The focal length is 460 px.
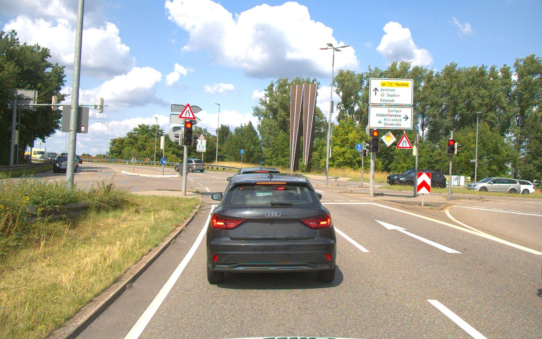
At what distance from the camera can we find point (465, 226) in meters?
12.2

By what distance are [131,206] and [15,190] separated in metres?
6.62

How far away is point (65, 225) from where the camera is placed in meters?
8.60

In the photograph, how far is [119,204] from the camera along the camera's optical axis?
12602 millimetres

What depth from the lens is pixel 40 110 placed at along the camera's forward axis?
43885 mm

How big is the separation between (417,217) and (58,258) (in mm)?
10596

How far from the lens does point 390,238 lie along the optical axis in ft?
33.1

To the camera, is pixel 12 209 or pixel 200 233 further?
pixel 200 233

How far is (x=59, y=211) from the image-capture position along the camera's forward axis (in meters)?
9.02

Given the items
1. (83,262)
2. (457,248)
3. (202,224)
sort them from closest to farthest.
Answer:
(83,262) → (457,248) → (202,224)

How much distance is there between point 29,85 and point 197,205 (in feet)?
107

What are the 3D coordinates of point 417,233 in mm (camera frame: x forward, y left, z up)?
(10665, -3403, -1423)

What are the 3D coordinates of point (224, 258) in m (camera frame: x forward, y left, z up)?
(5.56, 0.57, -1.03)

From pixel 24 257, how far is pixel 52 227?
191 cm

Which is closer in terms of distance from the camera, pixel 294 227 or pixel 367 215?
pixel 294 227

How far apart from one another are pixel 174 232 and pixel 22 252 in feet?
13.5

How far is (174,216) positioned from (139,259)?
5299 mm

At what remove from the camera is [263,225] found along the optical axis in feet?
19.2

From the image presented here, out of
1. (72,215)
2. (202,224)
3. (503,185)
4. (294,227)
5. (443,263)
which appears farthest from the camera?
(503,185)

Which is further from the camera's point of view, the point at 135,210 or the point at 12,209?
the point at 135,210

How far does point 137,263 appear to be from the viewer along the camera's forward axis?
6837mm

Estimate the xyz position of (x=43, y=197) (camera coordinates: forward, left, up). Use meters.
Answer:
(8.70, 4.29, -0.50)

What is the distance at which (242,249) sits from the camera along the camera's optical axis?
18.6ft
